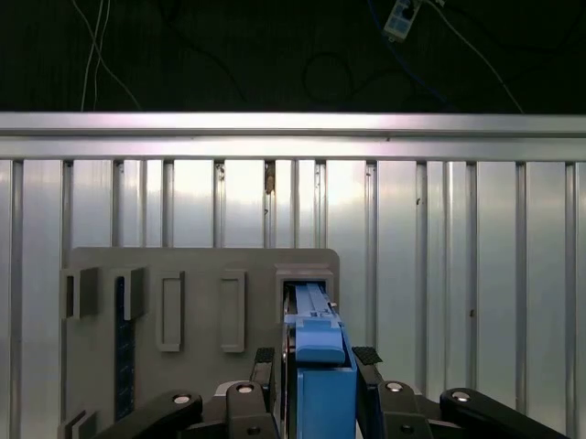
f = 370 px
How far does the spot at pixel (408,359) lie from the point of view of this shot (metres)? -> 0.283 m.
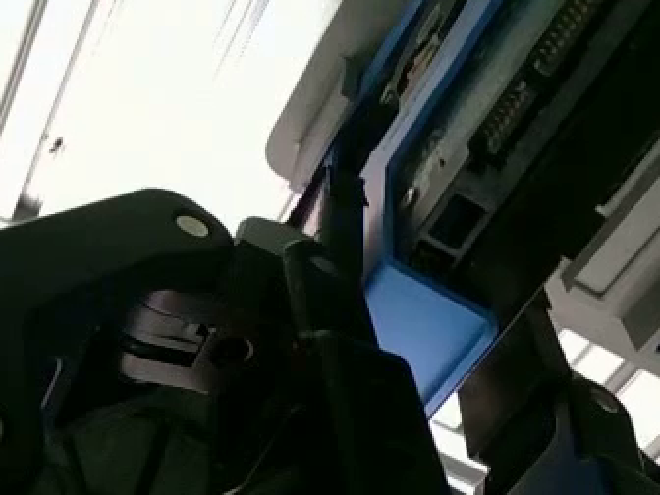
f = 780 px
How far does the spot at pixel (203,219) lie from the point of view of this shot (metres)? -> 0.111 m.
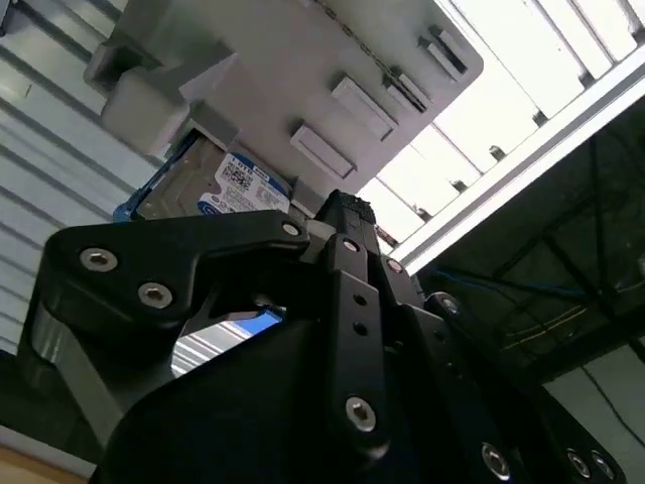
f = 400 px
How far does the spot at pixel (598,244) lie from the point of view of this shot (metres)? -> 1.240 m.
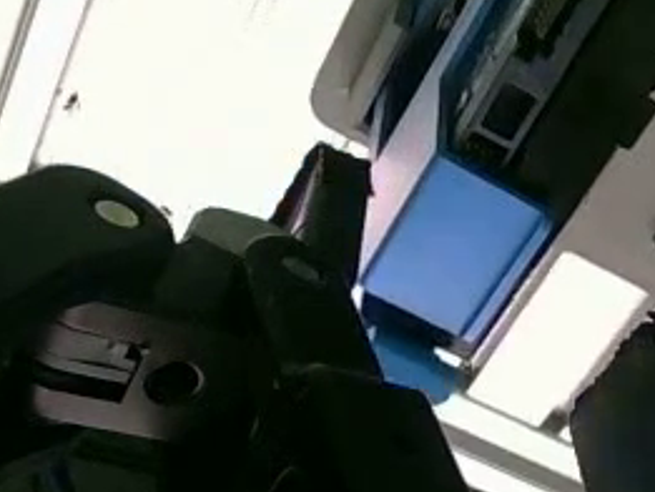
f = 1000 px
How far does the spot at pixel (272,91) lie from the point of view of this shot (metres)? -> 0.317 m.
